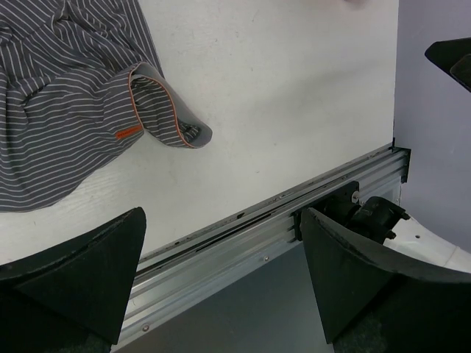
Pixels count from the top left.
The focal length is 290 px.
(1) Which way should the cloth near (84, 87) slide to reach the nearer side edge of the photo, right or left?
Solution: left
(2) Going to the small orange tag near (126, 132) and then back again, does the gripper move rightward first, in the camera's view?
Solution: no
